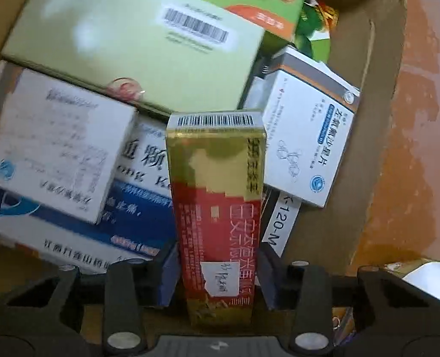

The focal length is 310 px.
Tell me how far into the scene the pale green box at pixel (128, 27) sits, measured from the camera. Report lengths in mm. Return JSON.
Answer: {"value_mm": 143}
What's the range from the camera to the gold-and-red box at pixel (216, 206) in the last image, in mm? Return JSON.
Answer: {"value_mm": 118}
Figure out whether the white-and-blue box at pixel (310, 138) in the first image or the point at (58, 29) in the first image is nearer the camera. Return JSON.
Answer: {"value": "point at (58, 29) in the first image"}
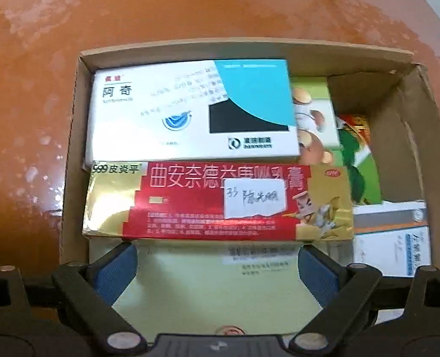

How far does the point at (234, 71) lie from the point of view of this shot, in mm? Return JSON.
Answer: {"value_mm": 164}
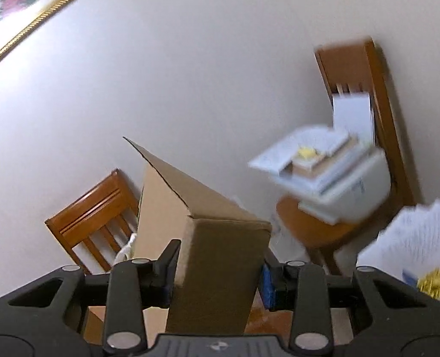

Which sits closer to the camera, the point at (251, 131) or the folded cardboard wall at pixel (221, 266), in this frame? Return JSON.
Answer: {"value": "folded cardboard wall at pixel (221, 266)"}
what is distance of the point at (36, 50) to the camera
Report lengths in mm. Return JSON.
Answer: {"value_mm": 1016}
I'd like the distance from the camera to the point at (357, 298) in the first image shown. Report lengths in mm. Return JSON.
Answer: {"value_mm": 84}
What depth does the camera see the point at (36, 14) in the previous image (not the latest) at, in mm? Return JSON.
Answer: {"value_mm": 282}
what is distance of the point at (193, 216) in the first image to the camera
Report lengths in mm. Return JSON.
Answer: {"value_mm": 120}
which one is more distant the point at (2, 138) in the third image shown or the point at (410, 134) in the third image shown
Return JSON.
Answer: {"value": "point at (2, 138) in the third image shown"}
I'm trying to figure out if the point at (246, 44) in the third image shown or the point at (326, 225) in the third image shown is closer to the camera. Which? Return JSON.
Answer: {"value": "point at (326, 225) in the third image shown"}
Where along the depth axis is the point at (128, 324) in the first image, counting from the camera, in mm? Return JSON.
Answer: {"value_mm": 62}
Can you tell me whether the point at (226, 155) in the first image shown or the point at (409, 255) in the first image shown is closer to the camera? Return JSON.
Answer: {"value": "point at (226, 155) in the first image shown"}
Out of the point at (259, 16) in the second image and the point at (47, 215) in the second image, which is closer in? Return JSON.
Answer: {"value": "point at (47, 215) in the second image"}
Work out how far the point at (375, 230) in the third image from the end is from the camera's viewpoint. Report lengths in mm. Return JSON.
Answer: {"value_mm": 290}
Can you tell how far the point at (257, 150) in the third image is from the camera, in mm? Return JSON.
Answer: {"value_mm": 1220}
